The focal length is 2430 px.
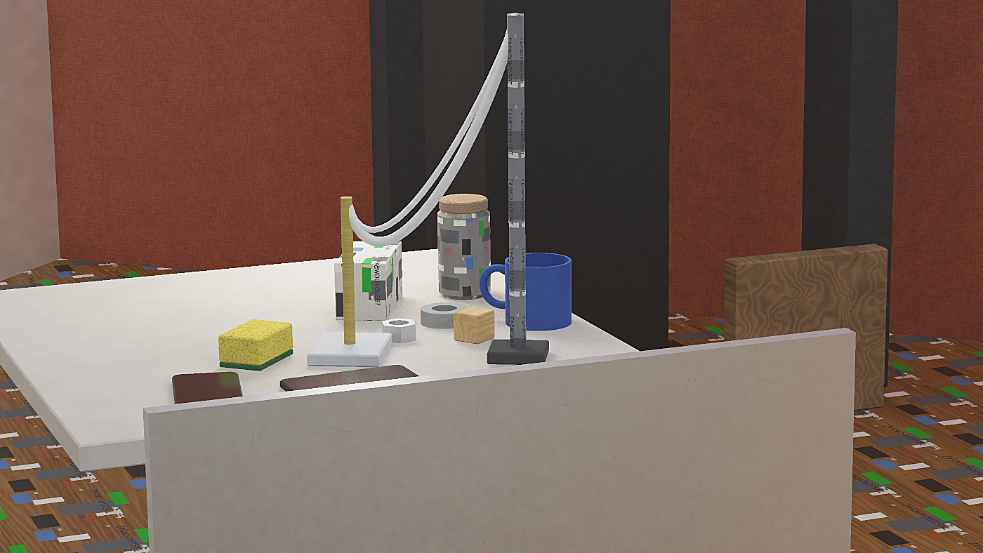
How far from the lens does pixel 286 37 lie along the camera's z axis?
5.932 metres

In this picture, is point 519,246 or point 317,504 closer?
point 317,504

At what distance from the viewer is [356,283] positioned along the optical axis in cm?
305.2

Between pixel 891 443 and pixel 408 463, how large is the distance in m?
2.542

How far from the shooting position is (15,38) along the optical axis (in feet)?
19.892

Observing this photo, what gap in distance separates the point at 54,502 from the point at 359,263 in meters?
1.531

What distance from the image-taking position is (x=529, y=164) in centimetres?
463.7

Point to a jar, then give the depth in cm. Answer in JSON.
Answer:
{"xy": [463, 245], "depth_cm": 314.1}

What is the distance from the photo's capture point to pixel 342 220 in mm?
2856

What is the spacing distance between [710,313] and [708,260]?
0.411 ft

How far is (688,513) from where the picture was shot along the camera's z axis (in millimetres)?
2406

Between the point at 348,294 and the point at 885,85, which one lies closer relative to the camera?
the point at 348,294

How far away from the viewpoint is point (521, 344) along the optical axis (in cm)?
286.5

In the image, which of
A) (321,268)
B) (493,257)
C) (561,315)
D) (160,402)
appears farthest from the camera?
(493,257)

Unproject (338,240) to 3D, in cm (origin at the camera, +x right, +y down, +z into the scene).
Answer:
(-37.9, -8.9, 599.7)

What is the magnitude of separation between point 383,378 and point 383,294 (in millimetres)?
301

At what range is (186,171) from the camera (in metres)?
6.126

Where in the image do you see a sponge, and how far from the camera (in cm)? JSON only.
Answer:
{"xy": [255, 344], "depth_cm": 282.7}

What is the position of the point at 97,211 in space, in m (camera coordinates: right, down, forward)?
(-1.016, -0.167, 6.256)
